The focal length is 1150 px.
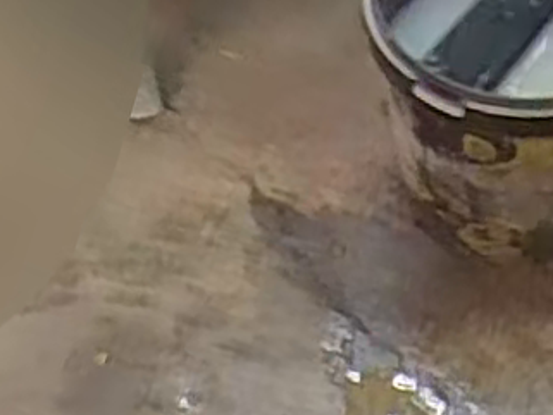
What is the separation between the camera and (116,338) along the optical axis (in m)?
0.966

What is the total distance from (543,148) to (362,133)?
0.278m

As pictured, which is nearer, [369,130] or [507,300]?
[507,300]

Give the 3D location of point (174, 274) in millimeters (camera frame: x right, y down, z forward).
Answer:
(-84, 57, 993)

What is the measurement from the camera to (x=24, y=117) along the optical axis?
114.9 centimetres

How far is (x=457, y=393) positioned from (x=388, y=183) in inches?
8.40

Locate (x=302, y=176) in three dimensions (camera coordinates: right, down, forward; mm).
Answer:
(24, -28, 1047)

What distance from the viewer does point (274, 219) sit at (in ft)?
3.344

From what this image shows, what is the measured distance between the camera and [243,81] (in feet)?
3.523

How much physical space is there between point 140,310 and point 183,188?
5.70 inches

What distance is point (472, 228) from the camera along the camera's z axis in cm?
92.7

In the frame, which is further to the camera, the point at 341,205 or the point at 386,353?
the point at 341,205

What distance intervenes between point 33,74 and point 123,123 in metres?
0.090

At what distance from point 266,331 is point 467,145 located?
0.805 ft

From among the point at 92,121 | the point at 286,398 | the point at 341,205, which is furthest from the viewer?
the point at 92,121

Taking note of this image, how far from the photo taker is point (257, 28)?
1.122 metres

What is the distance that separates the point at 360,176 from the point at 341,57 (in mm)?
119

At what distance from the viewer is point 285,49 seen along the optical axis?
1085mm

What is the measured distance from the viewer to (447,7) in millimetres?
926

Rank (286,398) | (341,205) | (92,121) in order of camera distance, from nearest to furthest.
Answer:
(286,398) → (341,205) → (92,121)

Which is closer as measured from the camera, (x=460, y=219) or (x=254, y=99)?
(x=460, y=219)

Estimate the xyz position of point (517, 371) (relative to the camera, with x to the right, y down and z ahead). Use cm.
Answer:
(19.5, 13.3, 91.4)

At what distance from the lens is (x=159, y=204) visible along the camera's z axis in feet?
3.494
